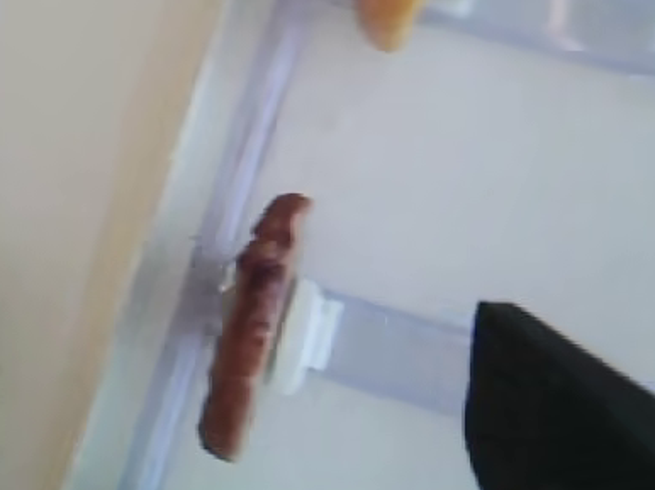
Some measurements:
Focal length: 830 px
fingers to the upright spare patty forward along the tool axis	0.11 m.
